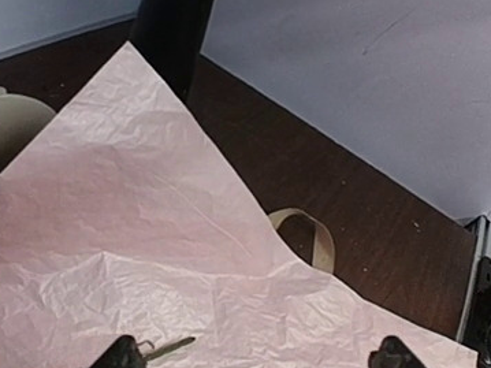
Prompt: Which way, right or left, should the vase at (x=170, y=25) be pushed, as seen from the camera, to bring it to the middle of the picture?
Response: Right

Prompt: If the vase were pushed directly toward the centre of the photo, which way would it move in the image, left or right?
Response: Right

